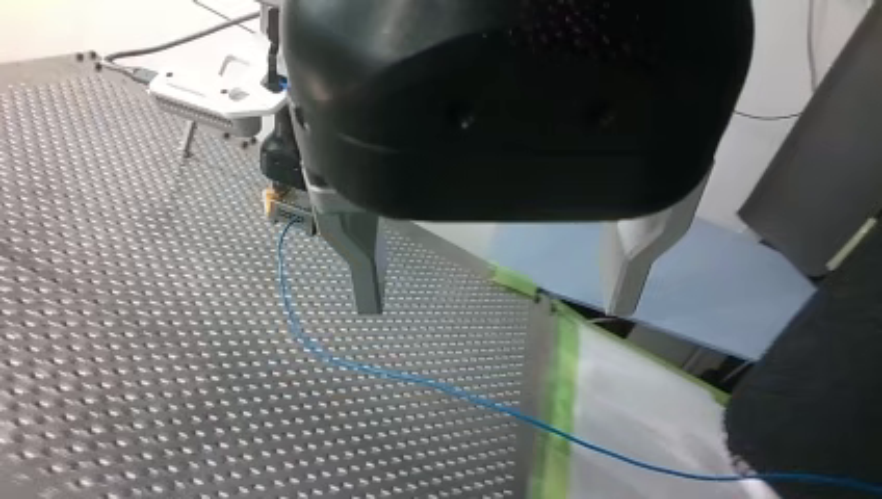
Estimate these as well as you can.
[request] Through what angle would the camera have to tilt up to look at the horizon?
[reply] 24°
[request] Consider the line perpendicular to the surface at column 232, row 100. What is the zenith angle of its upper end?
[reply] 25°
